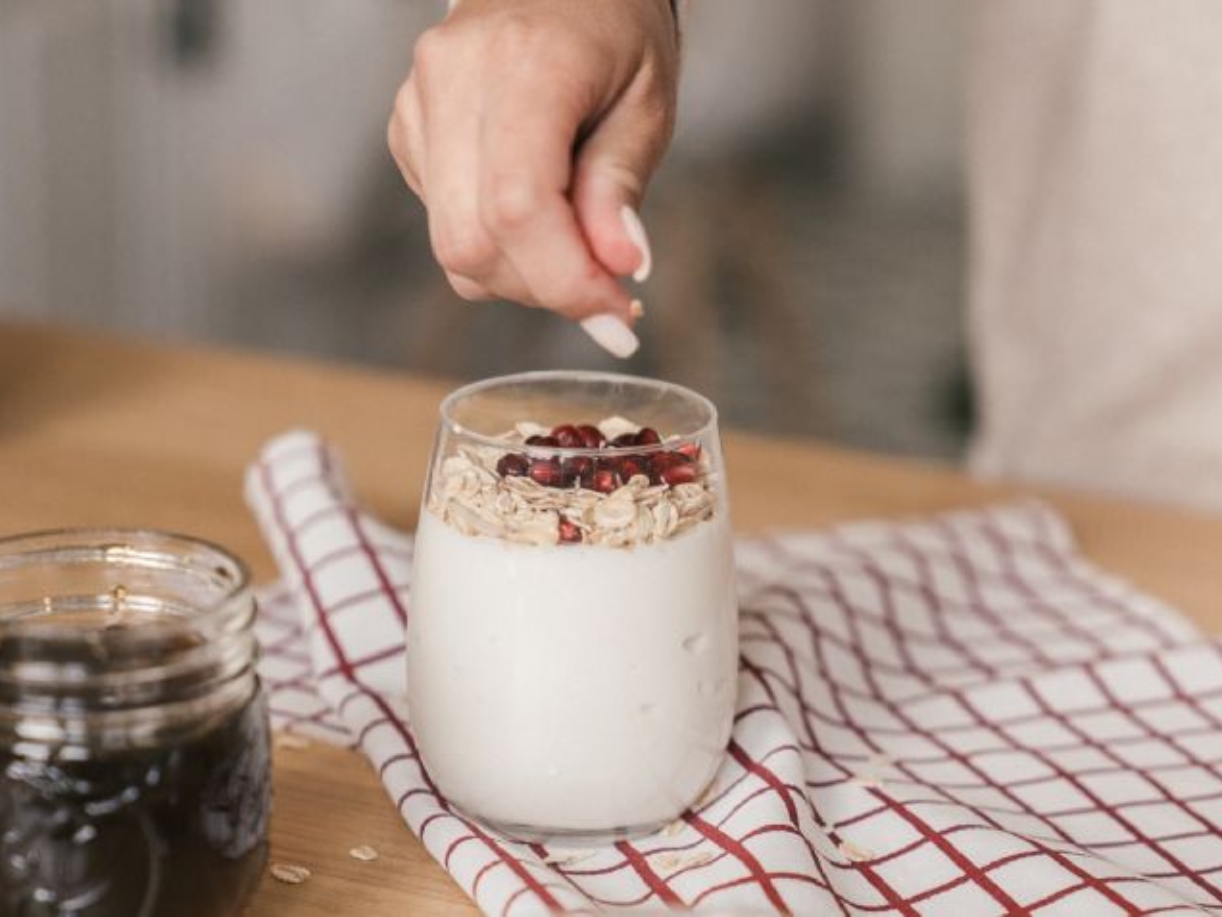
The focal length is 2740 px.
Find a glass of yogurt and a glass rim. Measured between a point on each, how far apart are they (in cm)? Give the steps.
Glass of yogurt: pixel (573, 606), depth: about 63.1 cm
Glass rim: pixel (75, 539), depth: about 63.8 cm
Gap across the image: about 11.7 cm
Depth gap = 63.8 - 63.1 = 0.7 cm
Straight-line distance = sqrt(gap across the image^2 + depth gap^2) = sqrt(11.7^2 + 0.7^2) = 11.7 cm
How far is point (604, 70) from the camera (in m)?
0.654
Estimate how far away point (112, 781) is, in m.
0.571
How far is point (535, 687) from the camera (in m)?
0.636
